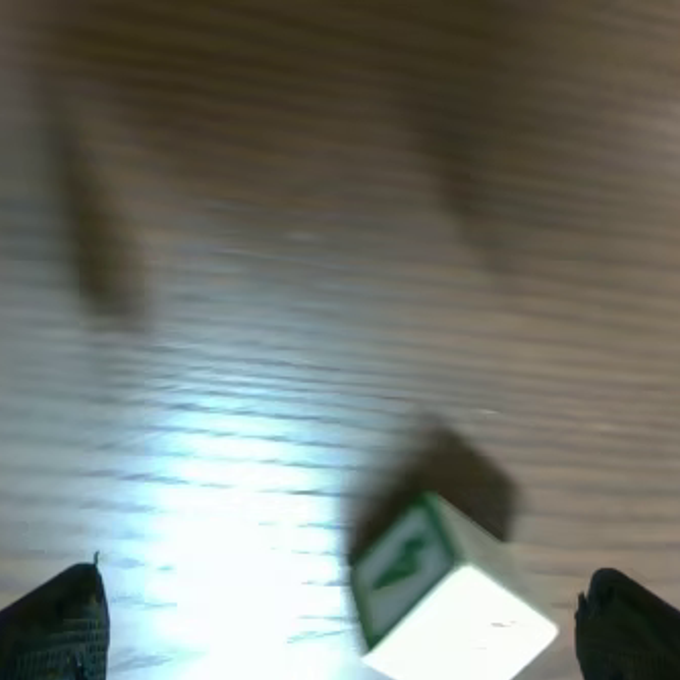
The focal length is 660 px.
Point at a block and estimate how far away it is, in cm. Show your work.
Pixel: (455, 621)
Endpoints: (375, 542), (508, 679)
Apparent size = √((508 − 375)² + (679 − 542)²) = 191 px
True size ≈ 4.1 cm
Distance = focal length × true size ÷ apparent size = 660 × 4.1 ÷ 191 = 14.2 cm
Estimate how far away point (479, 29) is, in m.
0.122
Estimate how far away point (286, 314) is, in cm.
13.5
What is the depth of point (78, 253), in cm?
12.4
